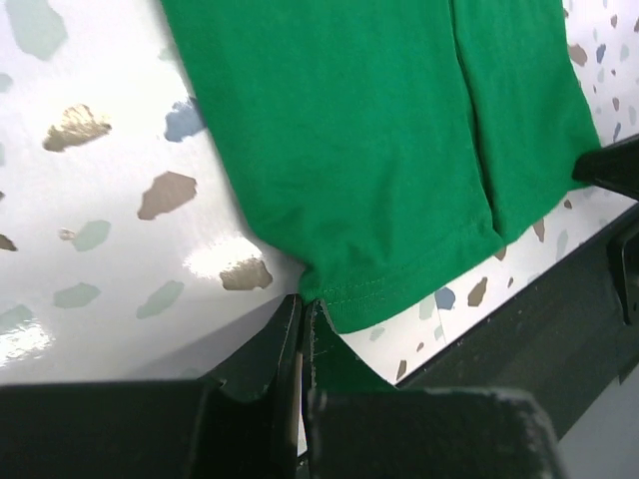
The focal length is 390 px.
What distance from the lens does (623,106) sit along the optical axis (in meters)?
0.28

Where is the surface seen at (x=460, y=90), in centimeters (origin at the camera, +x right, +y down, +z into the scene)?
(6.5, -7.3, 18.5)

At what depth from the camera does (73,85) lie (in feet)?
0.36

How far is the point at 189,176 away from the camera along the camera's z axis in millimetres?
129

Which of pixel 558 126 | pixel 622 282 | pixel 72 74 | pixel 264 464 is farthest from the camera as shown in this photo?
pixel 622 282

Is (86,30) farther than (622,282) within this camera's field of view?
No

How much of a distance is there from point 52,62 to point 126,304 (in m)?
0.07

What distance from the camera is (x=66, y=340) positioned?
0.11m

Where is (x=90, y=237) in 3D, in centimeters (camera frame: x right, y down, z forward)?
(-7.0, -0.2, 11.5)

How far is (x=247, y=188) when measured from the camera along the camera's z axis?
13.7cm

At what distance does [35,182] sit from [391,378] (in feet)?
0.52

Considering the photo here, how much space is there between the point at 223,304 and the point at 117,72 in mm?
81

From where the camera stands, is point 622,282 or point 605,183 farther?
point 622,282

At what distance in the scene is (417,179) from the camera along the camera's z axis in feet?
0.57

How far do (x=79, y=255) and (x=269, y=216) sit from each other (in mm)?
61

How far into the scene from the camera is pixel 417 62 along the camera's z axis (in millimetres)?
172

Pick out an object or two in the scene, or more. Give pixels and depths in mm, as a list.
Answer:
- green cloth [399, 150]: 168 mm

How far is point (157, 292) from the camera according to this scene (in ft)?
0.41
